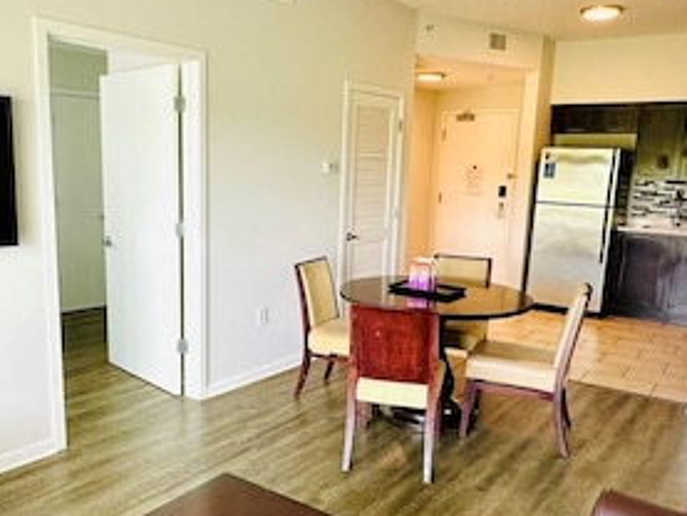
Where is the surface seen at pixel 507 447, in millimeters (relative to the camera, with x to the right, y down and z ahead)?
(845, 1013, 3451)

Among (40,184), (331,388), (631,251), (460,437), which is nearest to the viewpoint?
(40,184)

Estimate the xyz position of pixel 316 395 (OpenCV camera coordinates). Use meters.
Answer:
(-0.20, 0.89, 4.08)

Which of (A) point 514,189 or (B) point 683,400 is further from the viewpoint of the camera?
(A) point 514,189

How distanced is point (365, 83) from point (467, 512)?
126 inches

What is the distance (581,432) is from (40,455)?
114 inches

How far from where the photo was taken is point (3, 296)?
2800 millimetres

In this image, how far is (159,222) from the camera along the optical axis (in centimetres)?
384

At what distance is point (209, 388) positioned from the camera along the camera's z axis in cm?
392

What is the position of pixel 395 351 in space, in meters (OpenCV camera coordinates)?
(0.22, 0.43, 2.95)

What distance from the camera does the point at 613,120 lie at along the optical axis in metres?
6.64

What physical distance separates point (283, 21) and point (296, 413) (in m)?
2.43

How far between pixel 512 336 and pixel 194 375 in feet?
9.74

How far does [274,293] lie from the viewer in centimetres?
433

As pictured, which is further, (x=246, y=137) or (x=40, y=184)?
(x=246, y=137)

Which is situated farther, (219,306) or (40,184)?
(219,306)

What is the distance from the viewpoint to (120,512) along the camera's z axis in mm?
2594

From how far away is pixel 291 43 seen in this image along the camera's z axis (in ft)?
13.7

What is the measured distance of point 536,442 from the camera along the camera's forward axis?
11.6 ft

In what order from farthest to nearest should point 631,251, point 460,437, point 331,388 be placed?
point 631,251, point 331,388, point 460,437

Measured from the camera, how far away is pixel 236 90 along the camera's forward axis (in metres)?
3.82

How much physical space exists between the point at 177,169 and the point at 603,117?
4.70 metres

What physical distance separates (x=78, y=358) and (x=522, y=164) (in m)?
4.72
